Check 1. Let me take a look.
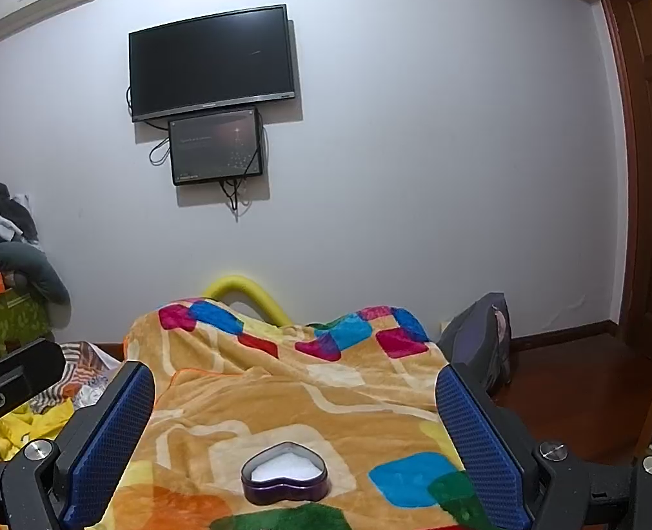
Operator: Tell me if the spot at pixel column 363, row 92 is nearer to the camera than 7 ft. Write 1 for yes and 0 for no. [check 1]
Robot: 1
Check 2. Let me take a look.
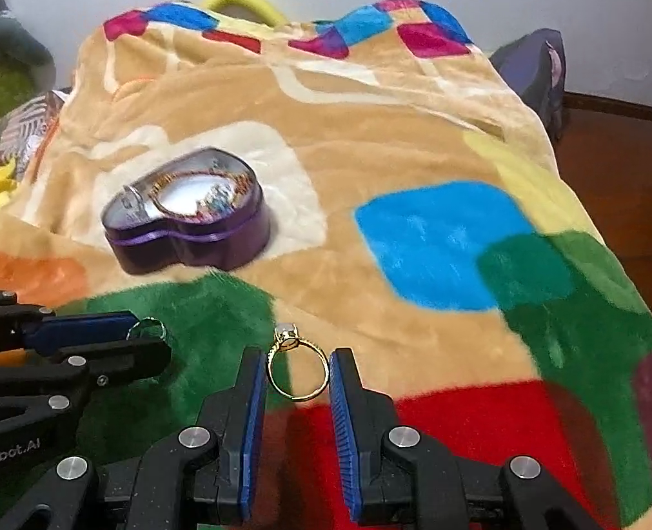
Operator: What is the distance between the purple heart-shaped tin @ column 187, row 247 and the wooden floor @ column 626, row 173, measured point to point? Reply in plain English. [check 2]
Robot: That's roughly 5.2 ft.
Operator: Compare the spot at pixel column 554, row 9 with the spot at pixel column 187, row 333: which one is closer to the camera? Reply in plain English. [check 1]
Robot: The spot at pixel column 187, row 333 is nearer.
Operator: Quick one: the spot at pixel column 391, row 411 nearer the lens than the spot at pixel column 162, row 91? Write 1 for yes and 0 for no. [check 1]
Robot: 1
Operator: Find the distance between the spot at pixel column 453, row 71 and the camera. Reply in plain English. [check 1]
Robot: Roughly 5.2 ft from the viewpoint.
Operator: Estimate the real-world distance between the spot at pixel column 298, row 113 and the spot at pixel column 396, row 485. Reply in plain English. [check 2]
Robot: ~1.0 ft
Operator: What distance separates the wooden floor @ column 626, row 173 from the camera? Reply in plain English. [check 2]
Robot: The depth is 3.8 ft.
